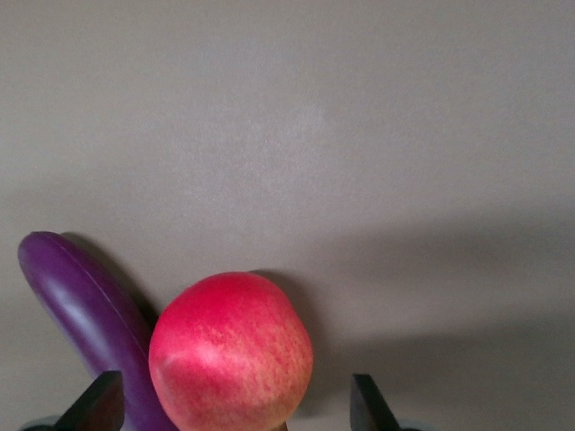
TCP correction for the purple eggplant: 8.2 cm left, 1.5 cm up
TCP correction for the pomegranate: 0.3 cm left, 1.8 cm up
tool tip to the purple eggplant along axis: 5.0 cm
